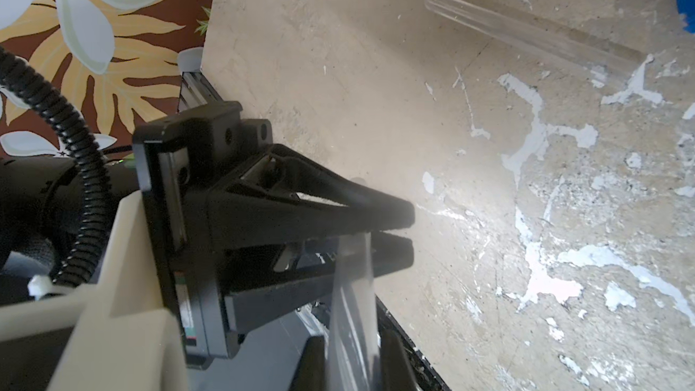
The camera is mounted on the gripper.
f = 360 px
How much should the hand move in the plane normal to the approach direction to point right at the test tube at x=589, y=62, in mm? 144 millimeters right, 39 millimeters up.
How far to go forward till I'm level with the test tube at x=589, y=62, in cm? 15.2 centimeters.
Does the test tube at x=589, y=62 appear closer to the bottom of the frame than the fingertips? No.
